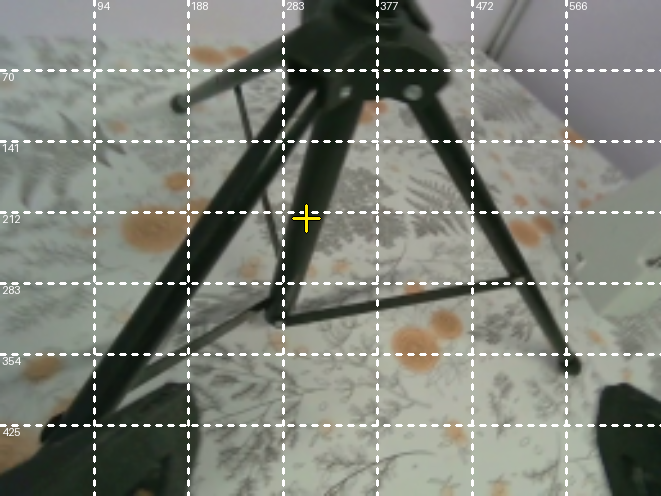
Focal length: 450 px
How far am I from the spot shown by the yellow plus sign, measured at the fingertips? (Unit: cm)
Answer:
The distance from the fingertips to the spot shown by the yellow plus sign is 13.9 cm.
